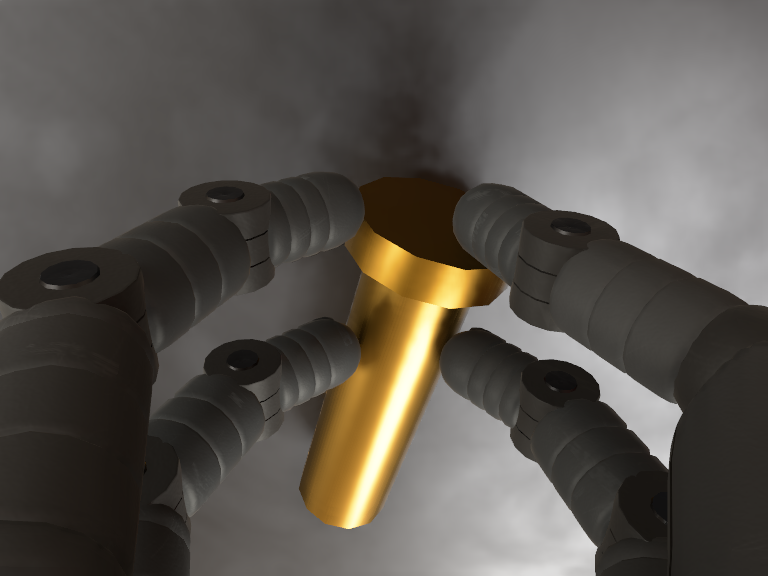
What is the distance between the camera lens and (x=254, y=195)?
108mm

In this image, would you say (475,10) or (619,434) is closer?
(619,434)

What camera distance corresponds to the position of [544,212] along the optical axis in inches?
4.26

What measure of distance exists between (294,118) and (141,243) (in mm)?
69

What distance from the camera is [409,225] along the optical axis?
0.13 m

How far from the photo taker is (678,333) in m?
0.08

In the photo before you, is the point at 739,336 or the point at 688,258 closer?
the point at 739,336

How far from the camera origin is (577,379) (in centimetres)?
12.6

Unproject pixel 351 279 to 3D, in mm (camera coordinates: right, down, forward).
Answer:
(-9, -2, 169)

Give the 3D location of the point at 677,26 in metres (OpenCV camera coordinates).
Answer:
(0.064, -0.057, 0.133)

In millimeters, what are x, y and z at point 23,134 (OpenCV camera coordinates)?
(-91, -39, 153)

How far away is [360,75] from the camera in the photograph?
14.1 centimetres

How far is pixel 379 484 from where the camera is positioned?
17.3 centimetres

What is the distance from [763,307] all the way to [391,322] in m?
0.07

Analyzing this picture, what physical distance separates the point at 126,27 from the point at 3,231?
2.75 inches

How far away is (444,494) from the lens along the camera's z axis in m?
0.21

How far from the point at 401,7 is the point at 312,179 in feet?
0.15

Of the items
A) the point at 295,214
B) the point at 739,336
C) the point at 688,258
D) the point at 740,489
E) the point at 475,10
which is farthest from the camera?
the point at 688,258

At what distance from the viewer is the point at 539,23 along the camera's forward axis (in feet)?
0.44

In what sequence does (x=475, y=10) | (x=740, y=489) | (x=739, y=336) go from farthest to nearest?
(x=475, y=10), (x=739, y=336), (x=740, y=489)

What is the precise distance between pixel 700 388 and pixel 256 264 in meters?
0.07

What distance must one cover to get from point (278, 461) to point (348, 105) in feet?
0.41

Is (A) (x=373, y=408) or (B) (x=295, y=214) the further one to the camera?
(A) (x=373, y=408)
